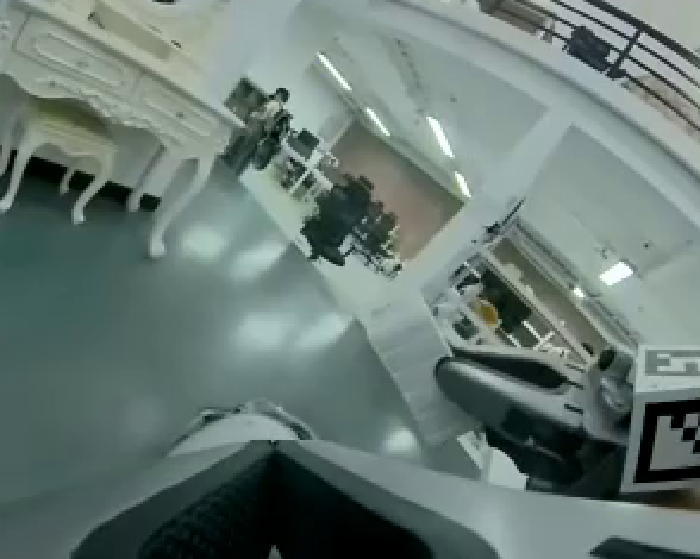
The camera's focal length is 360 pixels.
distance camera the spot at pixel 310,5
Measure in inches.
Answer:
169.3 in.
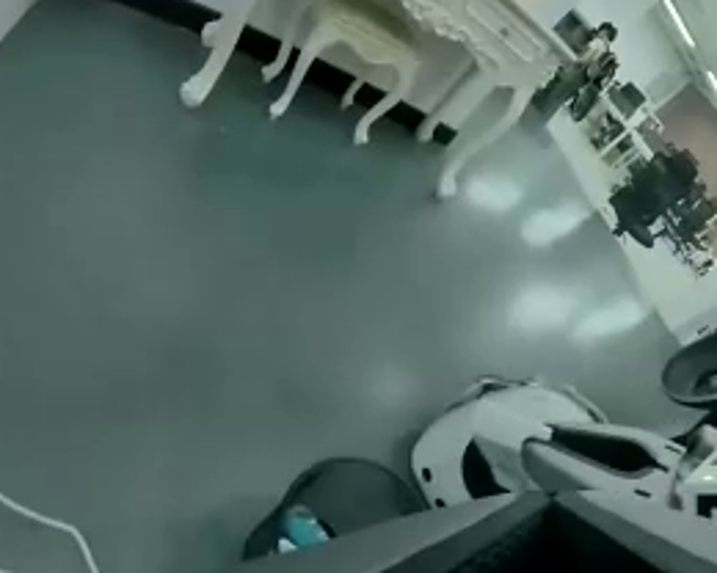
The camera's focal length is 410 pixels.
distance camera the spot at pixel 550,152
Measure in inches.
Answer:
128.2 in.
